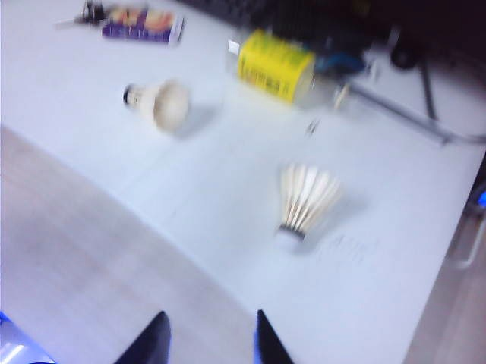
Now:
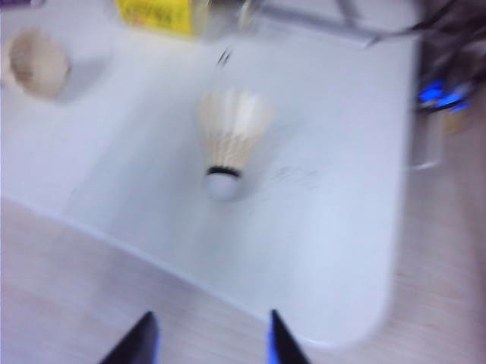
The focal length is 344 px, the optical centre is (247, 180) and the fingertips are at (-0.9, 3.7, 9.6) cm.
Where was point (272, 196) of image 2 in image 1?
[326, 259]
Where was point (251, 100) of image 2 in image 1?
[328, 181]
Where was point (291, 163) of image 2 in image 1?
[348, 234]
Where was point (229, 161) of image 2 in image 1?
[299, 223]
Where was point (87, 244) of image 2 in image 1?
[170, 254]
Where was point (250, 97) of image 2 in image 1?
[328, 178]
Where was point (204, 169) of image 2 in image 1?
[278, 223]
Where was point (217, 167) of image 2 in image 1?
[288, 225]
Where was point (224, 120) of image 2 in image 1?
[303, 190]
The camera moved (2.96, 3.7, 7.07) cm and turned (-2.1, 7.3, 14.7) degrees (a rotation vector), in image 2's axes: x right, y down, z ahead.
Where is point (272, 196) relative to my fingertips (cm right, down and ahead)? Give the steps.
Same point in image 1: (326, 259)
Lens distortion: small
Without the rotation = (326, 259) rotated by (2.1, -7.3, -14.7) degrees = (296, 228)
Disparity in y = 228 - 196 = 32 px
Pixels from centre = 228 - 180 = 48 px
Depth = (focal length * move down - pixels from centre * move ahead) / disparity = (344 * 3.7 - 48 * 7.07) / 32 = (1272.8 - 339.36) / 32 = 933.44 / 32 = 29.2 cm
Right of the camera = (x - centre x) * depth / focal length = (272 - 247) * 29.2 / 344 = 2.1 cm
Down from the camera = (y - centre y) * depth / focal length = (196 - 180) * 29.2 / 344 = 1.4 cm
Offset = (right, down, depth) - fingertips = (2.1, 1.4, 29.2) - (-0.9, 3.7, 9.6) = (3.0, -2.3, 19.6) cm
Would the fingertips close on that exact spot? no
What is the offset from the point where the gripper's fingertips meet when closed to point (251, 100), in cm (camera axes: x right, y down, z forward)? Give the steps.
Same point in image 1: (328, 181)
Lens distortion: small
Without the rotation = (328, 181) rotated by (2.1, -7.3, -14.7) degrees = (279, 154)
Disparity in y = 154 - 100 = 54 px
Pixels from centre = 154 - 180 = -26 px
Depth = (focal length * move down - pixels from centre * move ahead) / disparity = (344 * 3.7 - (-26) * 7.07) / 54 = (1272.8 - (-183.82)) / 54 = 1456.62 / 54 = 27.0 cm
Right of the camera = (x - centre x) * depth / focal length = (251 - 247) * 27.0 / 344 = 0.3 cm
Down from the camera = (y - centre y) * depth / focal length = (100 - 180) * 27.0 / 344 = -6.3 cm
Offset = (right, down, depth) - fingertips = (0.3, -6.3, 27.0) - (-0.9, 3.7, 9.6) = (1.2, -10.0, 17.4) cm
Would the fingertips close on that exact spot? no
